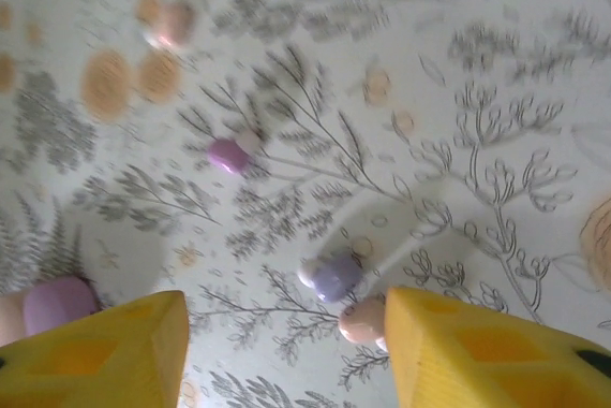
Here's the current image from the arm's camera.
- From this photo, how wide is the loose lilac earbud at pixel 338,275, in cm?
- The loose lilac earbud at pixel 338,275 has a width of 2.3 cm.
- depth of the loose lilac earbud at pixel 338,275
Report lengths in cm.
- The loose lilac earbud at pixel 338,275 has a depth from the camera of 17.0 cm.
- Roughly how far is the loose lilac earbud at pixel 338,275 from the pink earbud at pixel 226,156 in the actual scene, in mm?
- A straight line from the loose lilac earbud at pixel 338,275 to the pink earbud at pixel 226,156 would be 71 mm long.
